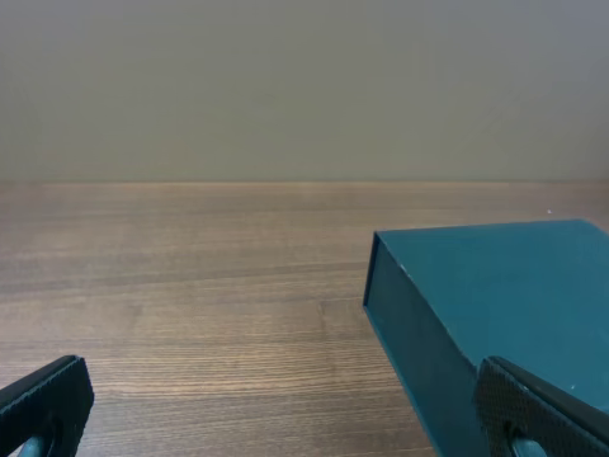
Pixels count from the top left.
**What about the box near (534, 293), within 20 cm of the jaw tips? (yes/no)**
No.

